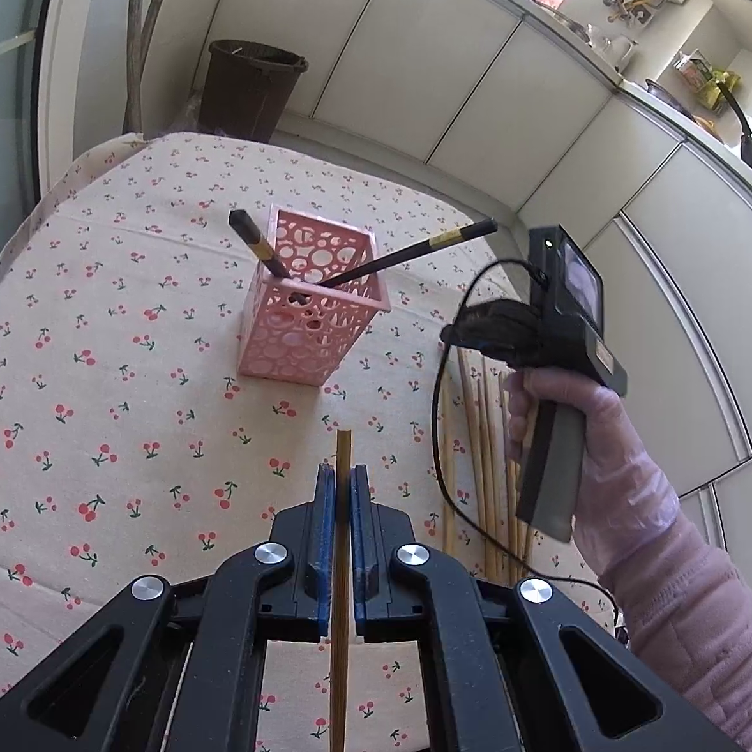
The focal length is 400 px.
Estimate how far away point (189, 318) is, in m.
0.29
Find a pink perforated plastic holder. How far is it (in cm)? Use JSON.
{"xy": [300, 329], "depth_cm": 24.0}
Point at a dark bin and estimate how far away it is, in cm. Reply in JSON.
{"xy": [250, 78], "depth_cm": 68.0}
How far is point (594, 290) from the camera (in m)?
0.26
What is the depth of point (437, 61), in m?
0.83
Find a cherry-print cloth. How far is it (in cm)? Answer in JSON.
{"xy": [90, 443], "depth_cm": 20.8}
